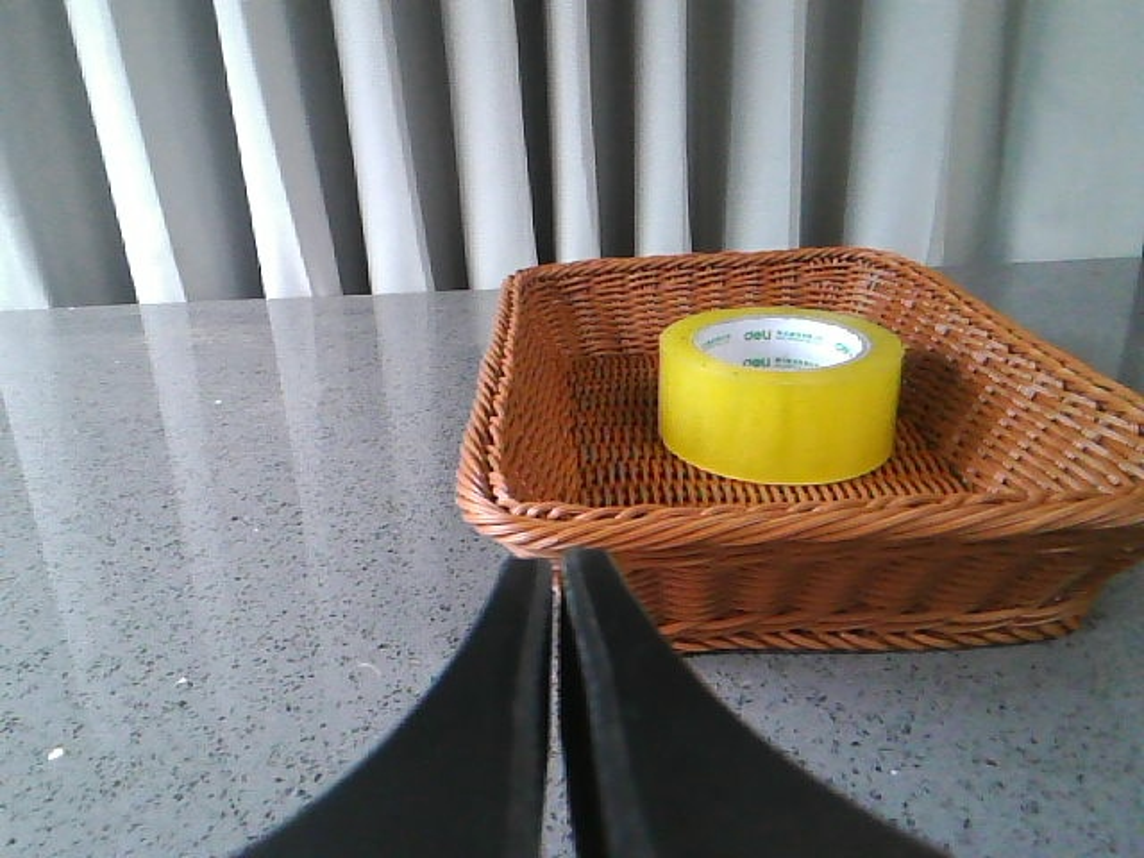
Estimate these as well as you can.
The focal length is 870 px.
- Can you work out the 3D position of the yellow tape roll relative to the camera? Please use x forward, y left, z up and give the numbers in centimetres.
= (37.3, -8.7, -0.2)
